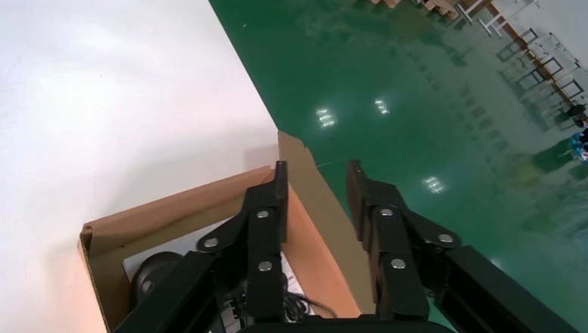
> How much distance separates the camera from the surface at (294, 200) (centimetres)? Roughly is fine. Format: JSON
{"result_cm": 34}
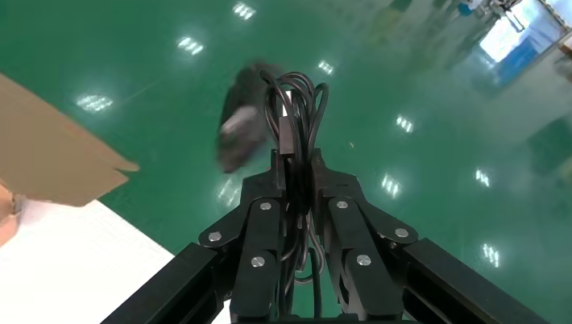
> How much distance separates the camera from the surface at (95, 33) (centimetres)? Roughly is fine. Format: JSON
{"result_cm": 64}
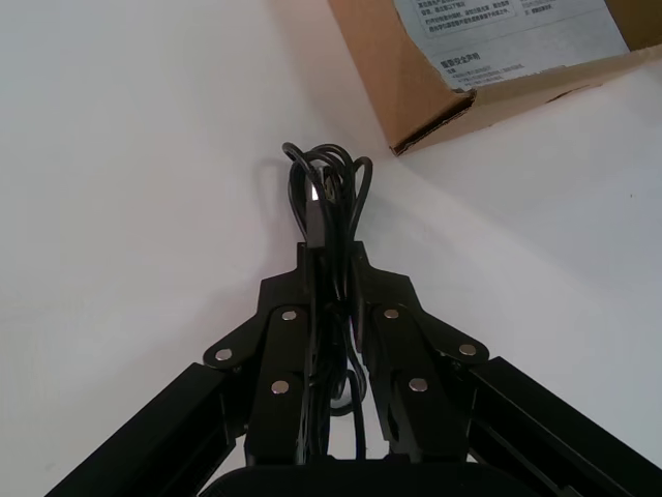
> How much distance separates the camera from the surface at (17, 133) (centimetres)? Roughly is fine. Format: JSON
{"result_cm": 14}
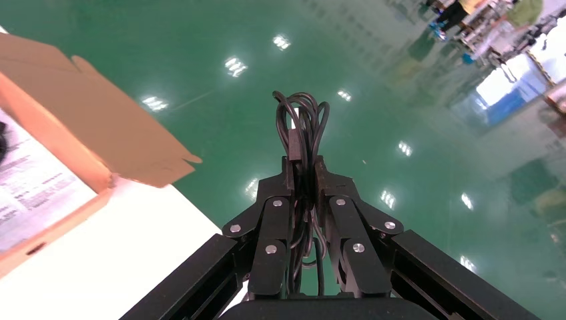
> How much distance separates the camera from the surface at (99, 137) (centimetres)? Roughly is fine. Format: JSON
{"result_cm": 39}
